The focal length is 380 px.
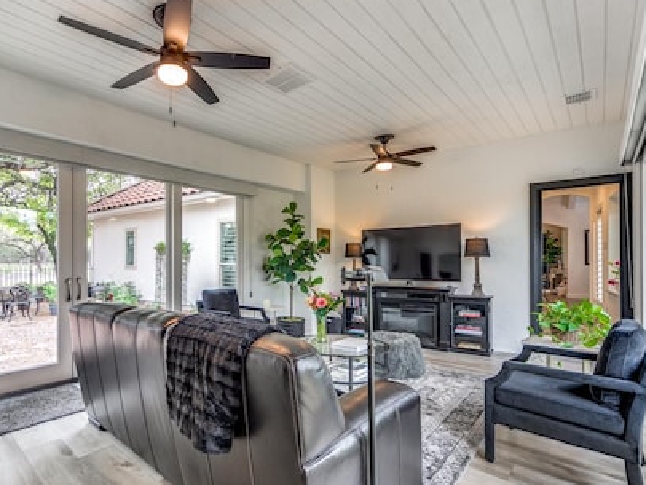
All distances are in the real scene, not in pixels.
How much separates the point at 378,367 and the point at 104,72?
361 cm

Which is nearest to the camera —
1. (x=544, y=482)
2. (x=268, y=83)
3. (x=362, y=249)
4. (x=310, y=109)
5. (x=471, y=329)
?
(x=544, y=482)

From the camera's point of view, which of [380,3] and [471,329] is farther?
[471,329]

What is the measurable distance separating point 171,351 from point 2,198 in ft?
9.41

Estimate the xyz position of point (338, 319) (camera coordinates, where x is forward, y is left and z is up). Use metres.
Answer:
(4.76, -0.15, -0.97)

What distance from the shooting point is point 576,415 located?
85.0 inches

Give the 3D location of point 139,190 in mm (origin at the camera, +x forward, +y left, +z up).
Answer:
(4289, 2185, 603)

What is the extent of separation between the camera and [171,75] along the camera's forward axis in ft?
7.57

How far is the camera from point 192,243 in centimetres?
486

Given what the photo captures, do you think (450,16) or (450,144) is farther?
(450,144)

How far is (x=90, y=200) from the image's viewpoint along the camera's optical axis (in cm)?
359

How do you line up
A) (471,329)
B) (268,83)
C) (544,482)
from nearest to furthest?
1. (544,482)
2. (268,83)
3. (471,329)

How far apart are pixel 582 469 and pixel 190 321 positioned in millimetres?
2389

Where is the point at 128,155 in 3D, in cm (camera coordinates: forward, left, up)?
(380, 205, 90)

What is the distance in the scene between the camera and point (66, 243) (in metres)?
3.38

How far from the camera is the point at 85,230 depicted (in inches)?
138

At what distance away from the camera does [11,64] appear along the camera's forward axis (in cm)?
282

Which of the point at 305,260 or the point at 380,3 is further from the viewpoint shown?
the point at 305,260

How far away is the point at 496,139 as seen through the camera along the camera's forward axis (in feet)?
18.0

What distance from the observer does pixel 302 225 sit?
6.20 meters

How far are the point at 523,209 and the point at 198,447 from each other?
5141mm

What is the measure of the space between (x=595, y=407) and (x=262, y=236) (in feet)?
14.2

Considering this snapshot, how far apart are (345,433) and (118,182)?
12.1 feet
